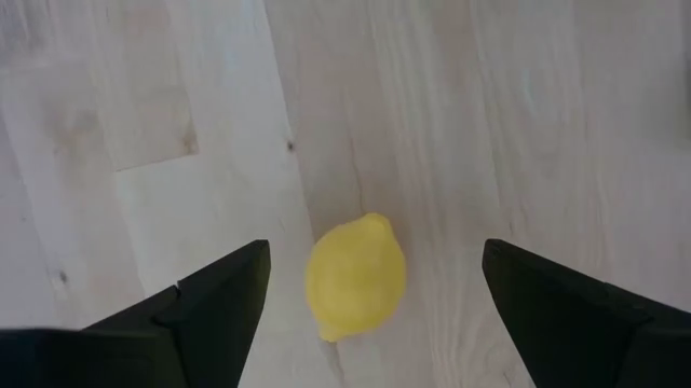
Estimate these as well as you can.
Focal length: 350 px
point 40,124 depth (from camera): 170 millimeters
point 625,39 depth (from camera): 159 millimeters
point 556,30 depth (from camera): 159 millimeters
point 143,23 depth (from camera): 165 millimeters
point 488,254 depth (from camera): 106 millimeters
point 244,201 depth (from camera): 170 millimeters
